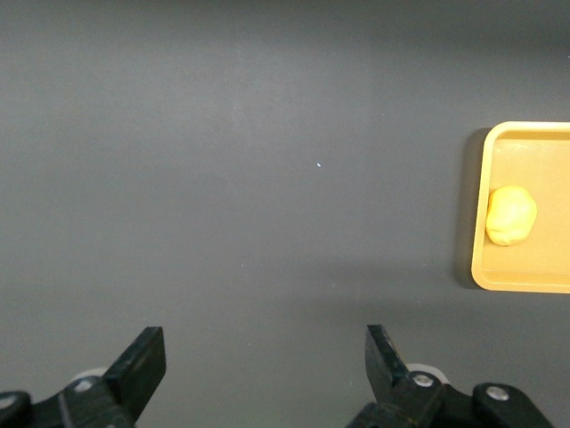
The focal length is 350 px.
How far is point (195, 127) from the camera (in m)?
0.573
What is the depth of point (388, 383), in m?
0.116
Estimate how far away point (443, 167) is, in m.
0.557
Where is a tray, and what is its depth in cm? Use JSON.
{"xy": [525, 153], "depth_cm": 54.3}
